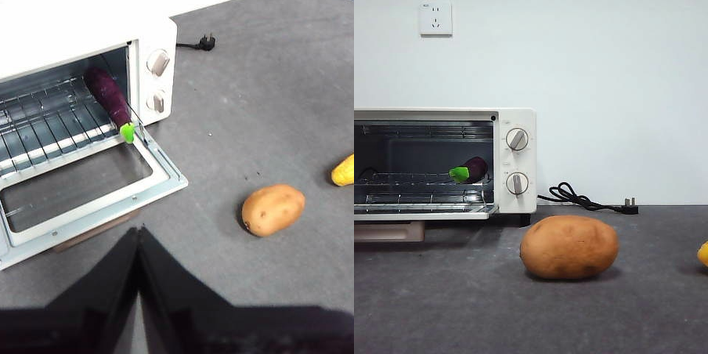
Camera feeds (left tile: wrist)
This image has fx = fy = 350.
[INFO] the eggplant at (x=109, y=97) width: 3.8 centimeters
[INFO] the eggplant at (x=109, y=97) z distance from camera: 55.0 centimeters
